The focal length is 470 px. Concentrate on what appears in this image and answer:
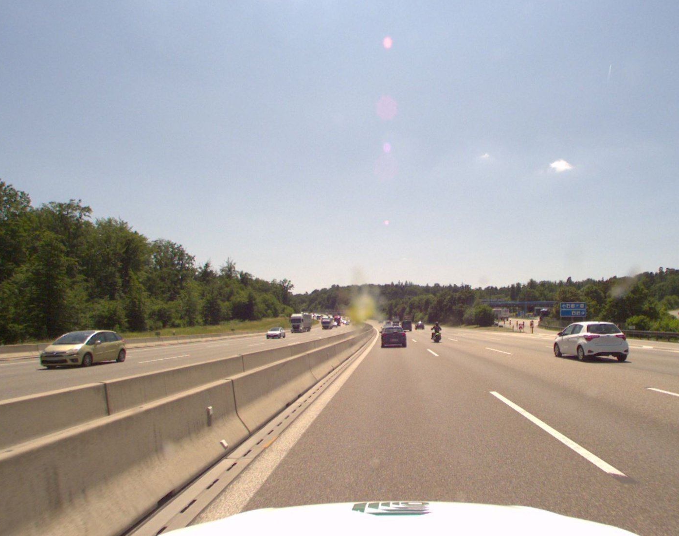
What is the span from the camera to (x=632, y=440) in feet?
17.6

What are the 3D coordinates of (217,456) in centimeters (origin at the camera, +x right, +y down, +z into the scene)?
(-136, 211, 528)

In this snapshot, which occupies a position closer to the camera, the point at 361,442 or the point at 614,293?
the point at 361,442

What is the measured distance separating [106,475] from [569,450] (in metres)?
4.70

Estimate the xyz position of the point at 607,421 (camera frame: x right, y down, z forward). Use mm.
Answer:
(4024, 2245, 6477)

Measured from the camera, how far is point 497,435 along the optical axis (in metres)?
5.93

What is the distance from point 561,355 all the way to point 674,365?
17.3ft

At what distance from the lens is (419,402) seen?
28.9ft

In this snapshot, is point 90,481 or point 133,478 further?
point 133,478

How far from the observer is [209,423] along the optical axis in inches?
219

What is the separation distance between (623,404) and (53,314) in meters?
78.3

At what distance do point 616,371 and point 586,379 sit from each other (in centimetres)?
201

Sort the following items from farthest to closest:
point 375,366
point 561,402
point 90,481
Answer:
point 375,366 → point 561,402 → point 90,481

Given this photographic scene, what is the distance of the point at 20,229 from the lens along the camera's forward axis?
86722mm

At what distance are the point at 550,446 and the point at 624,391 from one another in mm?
5179

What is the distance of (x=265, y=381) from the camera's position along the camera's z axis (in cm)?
818

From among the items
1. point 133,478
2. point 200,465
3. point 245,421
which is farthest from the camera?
point 245,421

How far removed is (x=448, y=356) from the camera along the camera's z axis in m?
20.5

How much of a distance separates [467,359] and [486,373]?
5.45 meters

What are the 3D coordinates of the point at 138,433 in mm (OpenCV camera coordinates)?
(-1703, 1420, 4114)

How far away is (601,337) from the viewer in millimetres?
15085

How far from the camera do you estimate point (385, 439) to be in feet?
19.5

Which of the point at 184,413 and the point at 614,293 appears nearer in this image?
the point at 184,413
